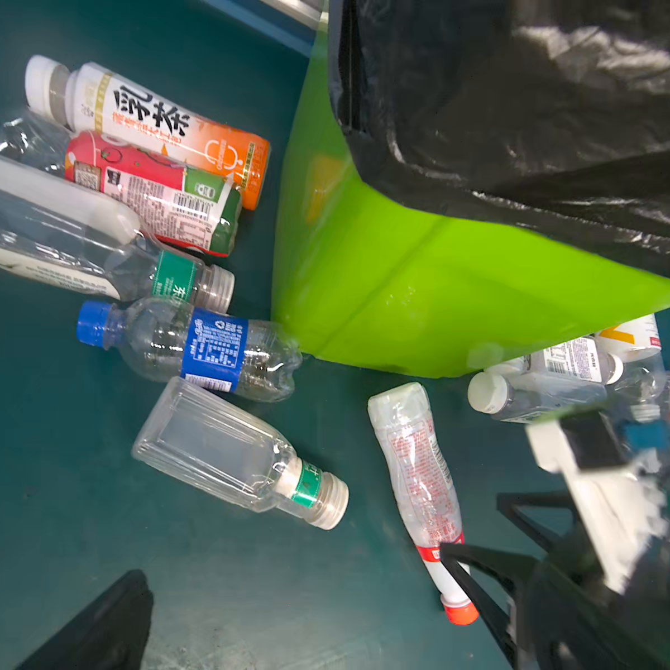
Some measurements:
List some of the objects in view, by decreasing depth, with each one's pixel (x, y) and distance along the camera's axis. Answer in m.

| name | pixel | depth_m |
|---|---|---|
| clear plastic bottle | [640, 389] | 0.465 |
| clear plastic bottle | [525, 389] | 0.392 |
| clear plastic bottle | [401, 417] | 0.312 |
| orange milk tea bottle | [92, 97] | 0.288 |
| clear plastic bottle | [161, 339] | 0.264 |
| clear plastic bottle | [192, 435] | 0.249 |

